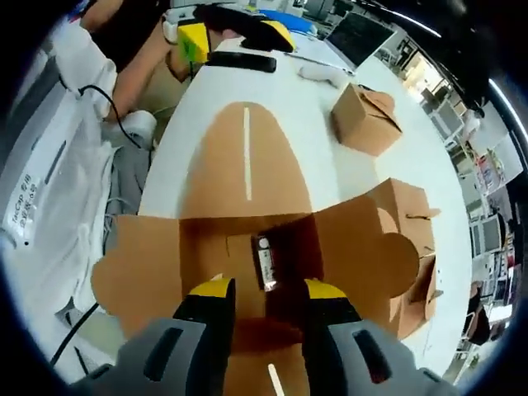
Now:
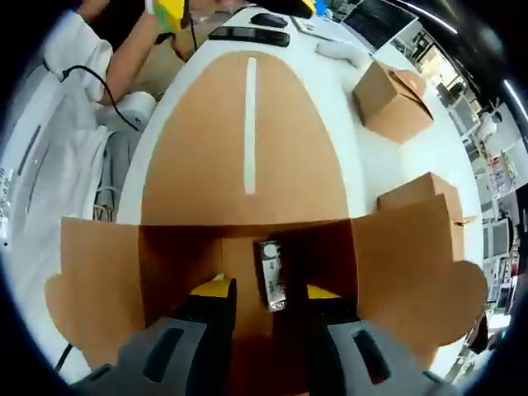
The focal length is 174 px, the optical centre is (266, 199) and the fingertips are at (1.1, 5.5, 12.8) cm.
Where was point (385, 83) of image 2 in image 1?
[357, 105]
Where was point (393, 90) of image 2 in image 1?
[362, 111]
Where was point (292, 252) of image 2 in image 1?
[279, 244]
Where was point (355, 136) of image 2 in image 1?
[332, 152]
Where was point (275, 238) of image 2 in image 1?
[266, 233]
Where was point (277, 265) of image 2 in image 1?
[269, 254]
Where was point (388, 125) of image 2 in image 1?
[364, 141]
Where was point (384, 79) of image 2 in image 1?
[356, 101]
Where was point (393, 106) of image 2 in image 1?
[364, 125]
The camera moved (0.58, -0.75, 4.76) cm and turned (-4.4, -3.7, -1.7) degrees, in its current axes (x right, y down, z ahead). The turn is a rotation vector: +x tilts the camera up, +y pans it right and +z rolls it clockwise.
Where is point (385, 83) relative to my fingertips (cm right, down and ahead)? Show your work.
Same point in image 1: (357, 105)
Lens distortion: too large to triangulate
Estimated depth: about 15.0 cm
Right of the camera: about 15.6 cm
Down from the camera: about -15.2 cm
Offset = (right, down, depth) - fingertips = (15.6, -15.2, 15.0) - (1.1, 5.5, 12.8) = (14.5, -20.7, 2.2) cm
If I closed now, would that point be between the fingertips? no
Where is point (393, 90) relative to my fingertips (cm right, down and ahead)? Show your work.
Same point in image 1: (362, 111)
Lens distortion: too large to triangulate
Estimated depth: about 14.0 cm
Right of the camera: about 15.6 cm
Down from the camera: about -13.5 cm
Offset = (right, down, depth) - fingertips = (15.6, -13.5, 14.0) - (1.1, 5.5, 12.8) = (14.5, -19.0, 1.2) cm
If I closed now, would that point be between the fingertips? no
